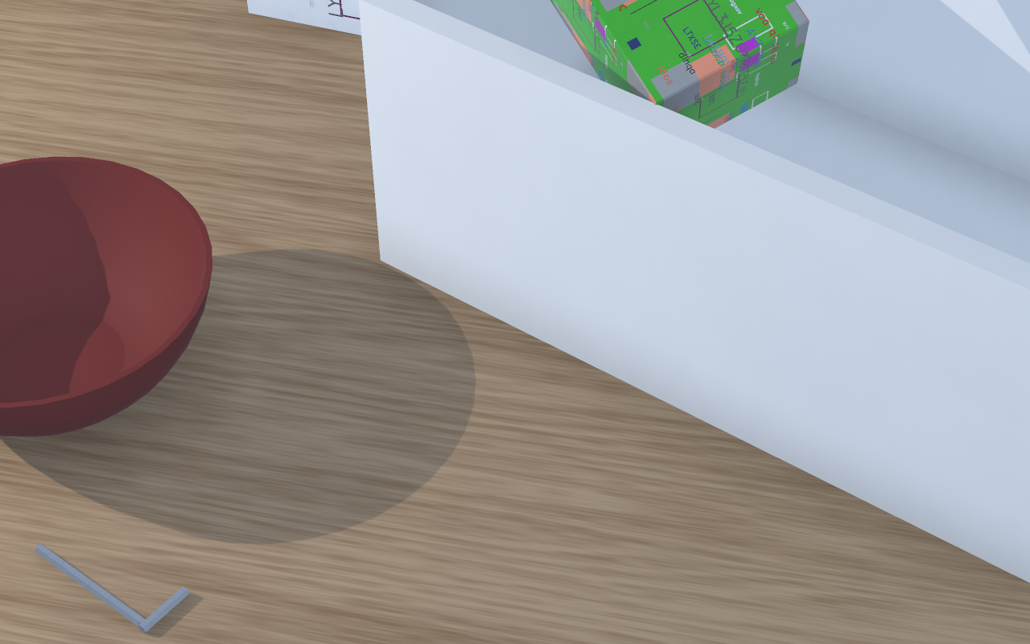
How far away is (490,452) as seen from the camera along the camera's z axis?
0.987 metres

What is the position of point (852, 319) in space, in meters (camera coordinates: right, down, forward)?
(0.147, -0.001, 0.891)

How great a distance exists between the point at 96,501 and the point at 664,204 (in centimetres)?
30.3

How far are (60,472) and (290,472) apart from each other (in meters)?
0.110

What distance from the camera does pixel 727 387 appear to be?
972mm

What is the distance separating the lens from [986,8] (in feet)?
3.478

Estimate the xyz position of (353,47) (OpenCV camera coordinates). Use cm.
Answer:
(-9.5, -16.2, 120.9)

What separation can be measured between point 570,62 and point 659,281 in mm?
227

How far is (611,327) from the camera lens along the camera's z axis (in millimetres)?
998

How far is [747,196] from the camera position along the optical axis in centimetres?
88.4

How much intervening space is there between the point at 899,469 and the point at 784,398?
0.062 m

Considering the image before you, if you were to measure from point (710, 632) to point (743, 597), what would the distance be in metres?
0.025

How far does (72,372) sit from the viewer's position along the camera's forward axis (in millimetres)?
1022

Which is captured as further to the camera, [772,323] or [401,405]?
[401,405]

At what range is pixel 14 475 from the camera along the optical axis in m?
0.981

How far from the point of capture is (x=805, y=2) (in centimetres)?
113.1

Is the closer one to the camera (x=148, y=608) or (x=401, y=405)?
(x=148, y=608)

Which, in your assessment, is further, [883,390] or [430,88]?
[430,88]

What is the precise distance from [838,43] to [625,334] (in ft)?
0.811

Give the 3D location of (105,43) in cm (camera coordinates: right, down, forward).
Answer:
(-24.3, -16.5, 121.5)

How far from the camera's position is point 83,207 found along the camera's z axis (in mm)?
1054
